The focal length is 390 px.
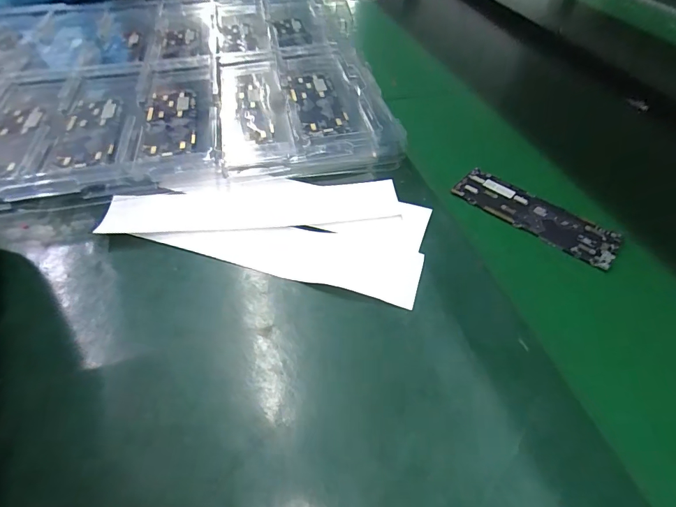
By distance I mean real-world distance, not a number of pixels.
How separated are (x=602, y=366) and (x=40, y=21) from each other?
736mm

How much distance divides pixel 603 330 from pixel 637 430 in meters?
0.062

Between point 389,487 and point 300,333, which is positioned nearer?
point 389,487

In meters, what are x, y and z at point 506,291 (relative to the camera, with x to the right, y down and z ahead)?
(0.107, 0.024, 0.250)

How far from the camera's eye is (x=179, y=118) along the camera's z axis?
14.54 inches

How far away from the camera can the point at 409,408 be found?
0.199 metres

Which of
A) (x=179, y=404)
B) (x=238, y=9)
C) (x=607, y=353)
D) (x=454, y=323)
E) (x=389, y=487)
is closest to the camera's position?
(x=389, y=487)

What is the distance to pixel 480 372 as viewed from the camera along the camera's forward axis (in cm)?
20.8

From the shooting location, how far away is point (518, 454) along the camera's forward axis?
183 millimetres

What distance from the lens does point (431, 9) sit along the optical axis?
0.632 metres

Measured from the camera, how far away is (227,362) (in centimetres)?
21.8

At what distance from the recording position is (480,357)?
21.4 cm

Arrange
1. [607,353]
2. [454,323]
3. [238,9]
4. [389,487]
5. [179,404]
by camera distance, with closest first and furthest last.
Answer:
[389,487] → [179,404] → [454,323] → [607,353] → [238,9]

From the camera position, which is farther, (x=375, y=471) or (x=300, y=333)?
(x=300, y=333)

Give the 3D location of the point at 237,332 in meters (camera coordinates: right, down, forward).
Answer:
(-0.059, 0.047, 0.230)

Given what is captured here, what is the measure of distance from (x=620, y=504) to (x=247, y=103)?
396 millimetres

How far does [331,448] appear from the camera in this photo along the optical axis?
18.8 cm

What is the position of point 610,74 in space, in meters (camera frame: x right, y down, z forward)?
(0.358, -0.235, 0.515)

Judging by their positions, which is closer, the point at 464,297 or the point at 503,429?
the point at 503,429

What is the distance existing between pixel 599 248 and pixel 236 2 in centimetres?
55.2

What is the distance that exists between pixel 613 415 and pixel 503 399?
0.337 feet

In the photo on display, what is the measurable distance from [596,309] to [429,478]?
17.2cm

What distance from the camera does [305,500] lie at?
0.172 m
